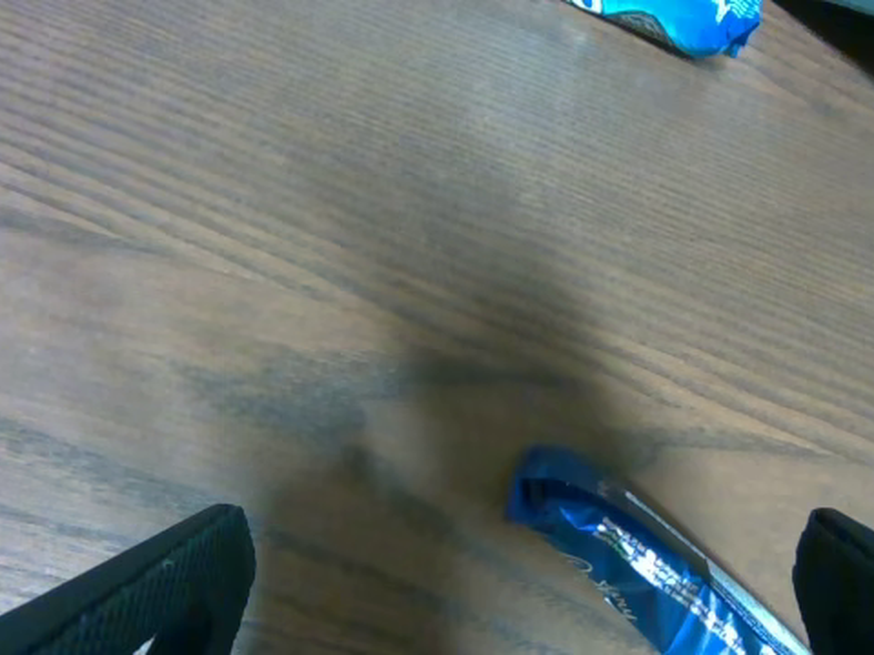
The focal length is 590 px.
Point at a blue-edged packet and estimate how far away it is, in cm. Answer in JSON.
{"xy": [667, 588], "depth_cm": 18.1}
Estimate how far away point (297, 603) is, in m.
0.171
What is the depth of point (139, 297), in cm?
19.1
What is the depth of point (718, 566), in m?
0.201
